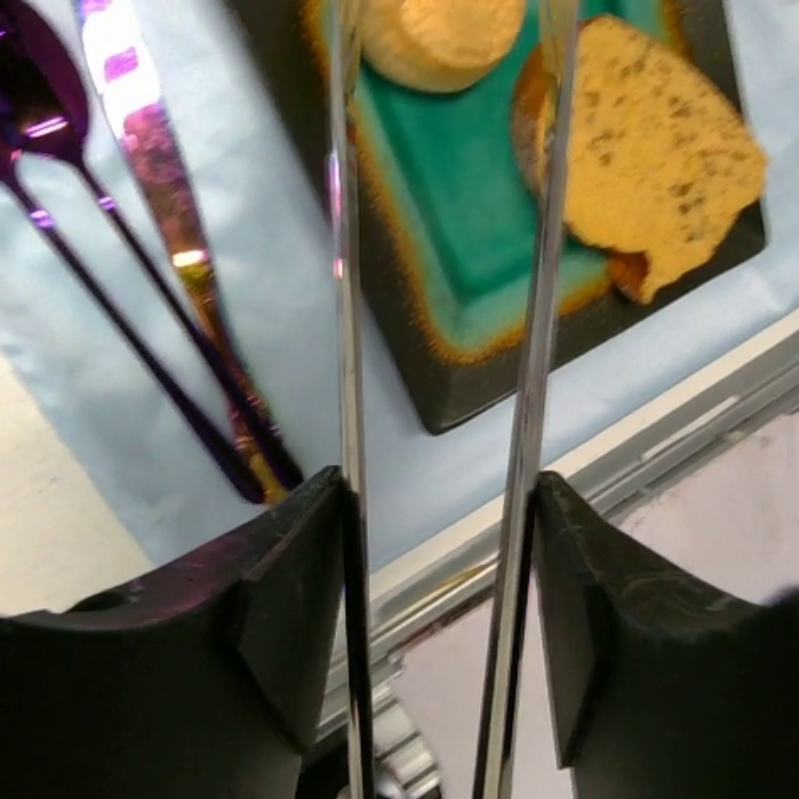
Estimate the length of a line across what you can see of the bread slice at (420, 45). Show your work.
Physical size ≈ 5.4 cm
Endpoints: (363, 45), (511, 45)
Size in the image = 511 - 363 = 148 px
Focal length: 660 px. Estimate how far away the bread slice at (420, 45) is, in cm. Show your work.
Depth = focal length * physical size / size in the image = 660 * 5.4 / 148 = 24.1 cm
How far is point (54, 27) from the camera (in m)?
0.221
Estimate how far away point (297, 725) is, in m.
0.104
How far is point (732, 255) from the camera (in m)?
0.331
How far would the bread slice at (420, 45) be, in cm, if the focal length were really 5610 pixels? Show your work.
Depth = focal length * physical size / size in the image = 5610 * 5.4 / 148 = 204.7 cm
